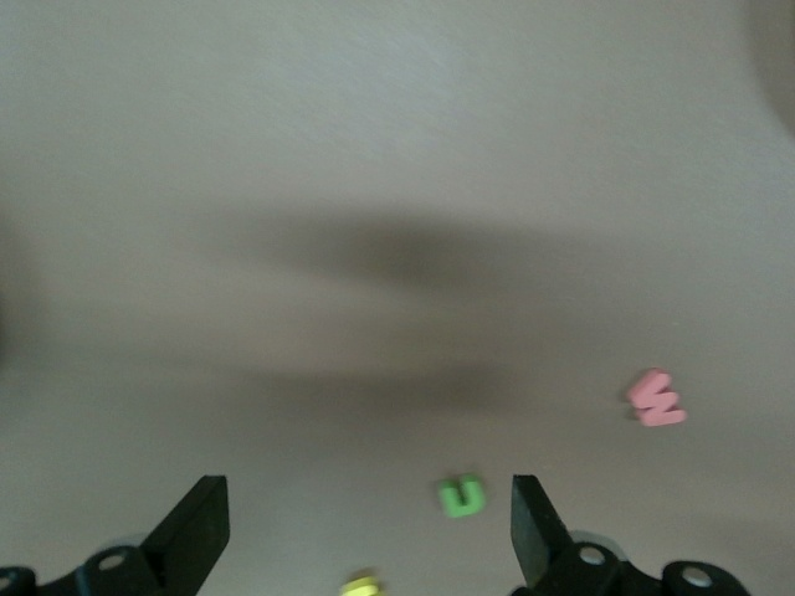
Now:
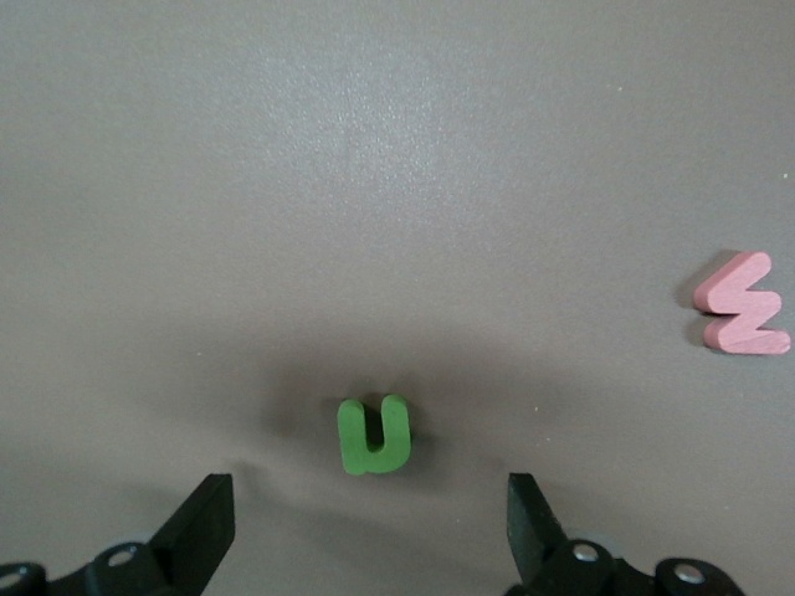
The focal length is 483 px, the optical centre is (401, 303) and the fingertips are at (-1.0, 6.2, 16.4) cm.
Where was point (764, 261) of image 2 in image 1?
[666, 377]
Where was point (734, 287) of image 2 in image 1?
[649, 393]
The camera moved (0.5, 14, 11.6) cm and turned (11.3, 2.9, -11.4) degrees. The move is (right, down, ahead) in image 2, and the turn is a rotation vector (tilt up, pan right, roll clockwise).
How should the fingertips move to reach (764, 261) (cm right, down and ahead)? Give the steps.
Match in image 1: (666, 377)
Lens distortion: small
Without the rotation = (666, 377) rotated by (-11.3, -2.9, 11.4) degrees = (620, 527)
Shift in y = 527 - 261 = 266 px
Pixels from centre = 527 - 303 = 224 px
Depth = (focal length * move down - pixels from centre * move ahead) / shift = (483 * 14 - 224 * 11.6) / 266 = (6762 - 2598.4) / 266 = 4163.6 / 266 = 15.7 cm
Right of the camera: about 12.0 cm
Down from the camera: about -1.4 cm
From the fingertips = (right, down, depth) - fingertips = (12.0, -1.4, 15.7) - (-1.0, 6.2, 16.4) = (13.0, -7.6, -0.7) cm
Between the fingers? no
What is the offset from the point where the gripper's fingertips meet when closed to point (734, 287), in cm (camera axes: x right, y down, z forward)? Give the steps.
Match in image 1: (649, 393)
Lens distortion: small
Without the rotation = (649, 393) rotated by (-11.3, -2.9, 11.4) degrees = (602, 541)
Shift in y = 541 - 287 = 254 px
Pixels from centre = 541 - 303 = 238 px
Depth = (focal length * move down - pixels from centre * move ahead) / shift = (483 * 14 - 238 * 11.6) / 254 = (6762 - 2760.8) / 254 = 4001.2 / 254 = 15.8 cm
Right of the camera: about 11.1 cm
Down from the camera: about -0.5 cm
From the fingertips = (right, down, depth) - fingertips = (11.1, -0.5, 15.8) - (-1.0, 6.2, 16.4) = (12.1, -6.7, -0.6) cm
Between the fingers? no
